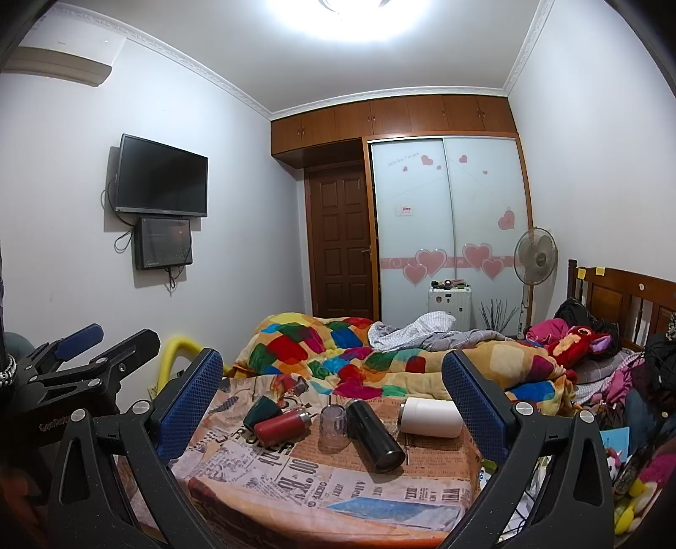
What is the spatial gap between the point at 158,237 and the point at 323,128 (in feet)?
6.293

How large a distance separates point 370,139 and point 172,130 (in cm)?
172.5

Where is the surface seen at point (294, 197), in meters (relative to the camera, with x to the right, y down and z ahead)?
(-0.436, -1.001, 3.075)

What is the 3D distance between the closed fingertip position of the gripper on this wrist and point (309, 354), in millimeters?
988

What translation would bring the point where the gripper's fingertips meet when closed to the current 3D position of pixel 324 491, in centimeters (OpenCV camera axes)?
(-1.0, 34.5, 22.3)

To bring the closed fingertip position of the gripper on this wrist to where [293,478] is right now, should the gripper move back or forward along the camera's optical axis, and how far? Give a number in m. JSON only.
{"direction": "forward", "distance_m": 0.258}

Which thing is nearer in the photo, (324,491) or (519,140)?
(324,491)

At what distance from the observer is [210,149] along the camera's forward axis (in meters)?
1.660

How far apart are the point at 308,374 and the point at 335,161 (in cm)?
266.6

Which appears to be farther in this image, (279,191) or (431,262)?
(279,191)

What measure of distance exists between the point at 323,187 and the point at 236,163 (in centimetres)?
131.4

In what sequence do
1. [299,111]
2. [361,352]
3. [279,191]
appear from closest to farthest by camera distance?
[361,352] → [299,111] → [279,191]

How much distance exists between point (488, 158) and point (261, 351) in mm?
2383

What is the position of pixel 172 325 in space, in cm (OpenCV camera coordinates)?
(-96.1, 28.5, 136.6)

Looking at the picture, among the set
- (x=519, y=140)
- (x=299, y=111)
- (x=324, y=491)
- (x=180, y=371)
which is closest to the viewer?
(x=324, y=491)

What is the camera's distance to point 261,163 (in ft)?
7.736

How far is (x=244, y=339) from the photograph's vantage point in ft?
6.813

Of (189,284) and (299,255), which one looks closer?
(189,284)

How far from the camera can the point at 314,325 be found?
1.283 meters

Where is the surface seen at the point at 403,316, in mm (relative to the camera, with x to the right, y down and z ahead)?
(682, 342, 2336)

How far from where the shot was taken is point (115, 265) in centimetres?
101.0

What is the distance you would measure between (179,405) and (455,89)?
2848 mm

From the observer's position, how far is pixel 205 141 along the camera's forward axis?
1.598 metres

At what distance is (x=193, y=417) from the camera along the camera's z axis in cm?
8.1

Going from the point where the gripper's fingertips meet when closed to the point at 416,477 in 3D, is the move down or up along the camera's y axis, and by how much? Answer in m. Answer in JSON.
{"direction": "down", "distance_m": 0.327}

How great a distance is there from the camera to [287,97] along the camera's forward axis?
2107 millimetres

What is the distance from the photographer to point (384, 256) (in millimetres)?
2349
